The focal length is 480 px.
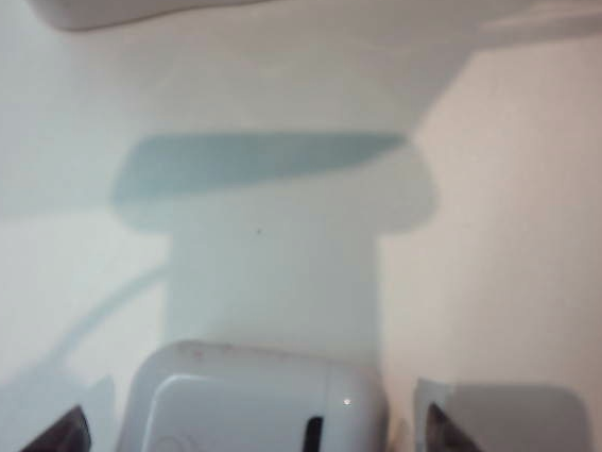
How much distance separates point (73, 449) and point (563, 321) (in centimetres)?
11.1

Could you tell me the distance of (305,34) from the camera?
5.54 inches

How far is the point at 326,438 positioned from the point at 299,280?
42mm

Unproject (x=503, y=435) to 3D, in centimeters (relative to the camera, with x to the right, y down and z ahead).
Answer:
(4.7, 4.9, 11.2)

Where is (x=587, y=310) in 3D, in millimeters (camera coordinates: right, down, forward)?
(70, 21, 119)

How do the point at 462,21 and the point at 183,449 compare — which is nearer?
the point at 183,449

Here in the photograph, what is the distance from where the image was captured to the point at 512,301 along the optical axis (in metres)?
0.12

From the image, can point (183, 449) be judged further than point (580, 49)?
No

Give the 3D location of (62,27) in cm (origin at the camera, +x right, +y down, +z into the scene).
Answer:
(-7.0, -5.8, 14.2)

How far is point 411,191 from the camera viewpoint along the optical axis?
12.8 cm

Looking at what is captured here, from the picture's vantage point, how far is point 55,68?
0.459 feet

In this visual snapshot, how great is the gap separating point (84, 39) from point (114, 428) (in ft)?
0.35

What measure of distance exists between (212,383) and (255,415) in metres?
0.01

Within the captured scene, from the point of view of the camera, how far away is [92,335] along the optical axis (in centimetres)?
12.0

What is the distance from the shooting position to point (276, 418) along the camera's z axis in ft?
0.30

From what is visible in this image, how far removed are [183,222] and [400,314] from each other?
0.06m

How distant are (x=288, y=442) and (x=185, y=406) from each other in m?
0.02

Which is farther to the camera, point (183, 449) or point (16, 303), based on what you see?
point (16, 303)

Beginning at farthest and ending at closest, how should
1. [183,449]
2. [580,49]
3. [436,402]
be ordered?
[580,49]
[436,402]
[183,449]

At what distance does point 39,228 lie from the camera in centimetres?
12.8

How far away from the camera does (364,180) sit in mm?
129

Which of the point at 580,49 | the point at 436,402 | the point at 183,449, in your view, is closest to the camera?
the point at 183,449

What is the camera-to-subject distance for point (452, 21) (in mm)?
140
